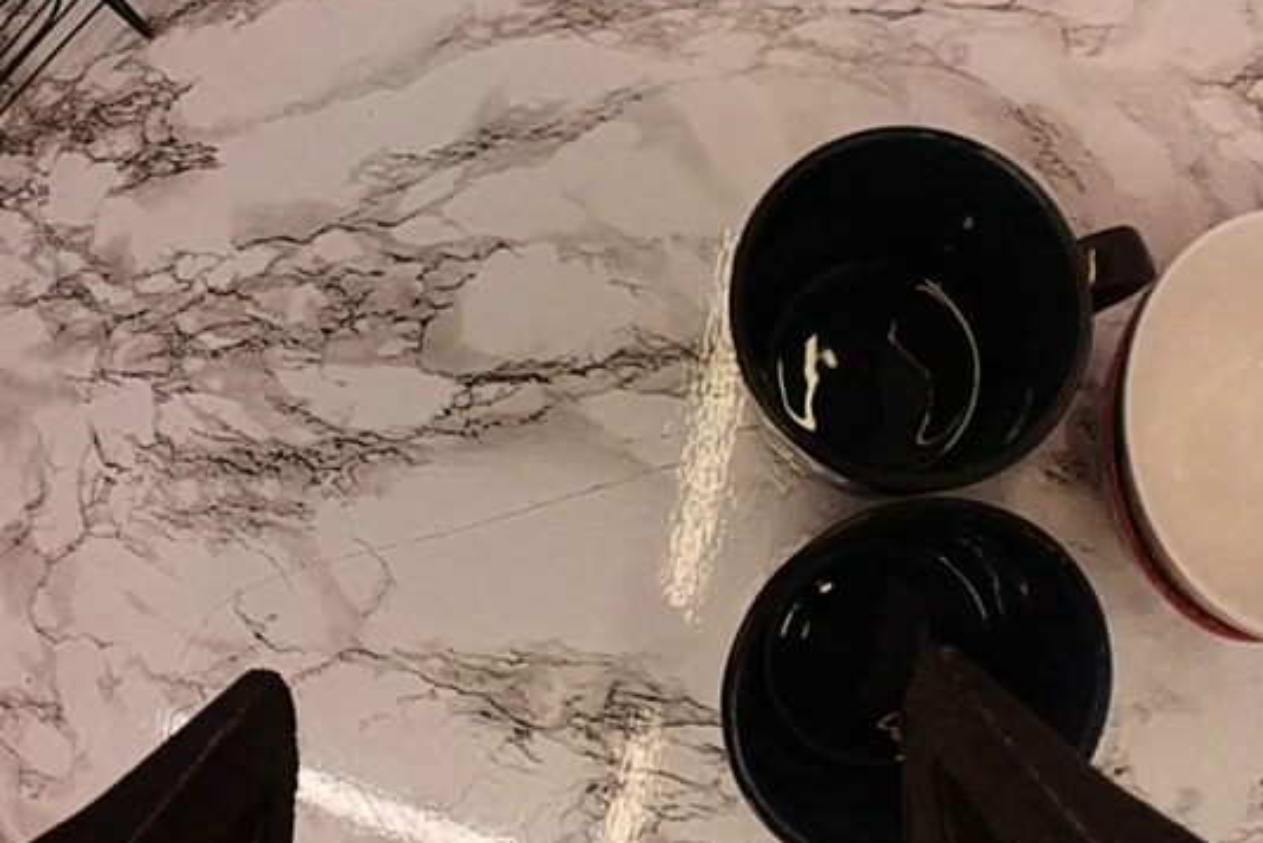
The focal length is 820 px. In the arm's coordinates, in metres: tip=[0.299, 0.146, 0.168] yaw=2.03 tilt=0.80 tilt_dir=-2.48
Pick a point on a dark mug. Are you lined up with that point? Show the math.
Dark mug: at (917, 293)
Spot straight below the gripper: (688, 625)
Offset right in the image ≈ 0.080 m
Offset up in the image ≈ 0.101 m
Image right, in the arm's axes = (cos(yaw), sin(yaw)) = (cos(2.03), sin(2.03)) = (-0.443, 0.896)
Image up, in the arm's axes = (-sin(yaw), cos(yaw)) = (-0.896, -0.443)
Move = offset right × image right + offset up × image up = 0.080 × (-0.443, 0.896) + 0.101 × (-0.896, -0.443) = (-0.126, 0.027) m
Goal = tip + move = (0.299, 0.146) + (-0.126, 0.027) = (0.173, 0.173) m
Length of the move = √((-0.126)² + 0.027²) = 0.129 m
Lined up (within 0.02 m)? 0.129 ≥ 0.02, so no
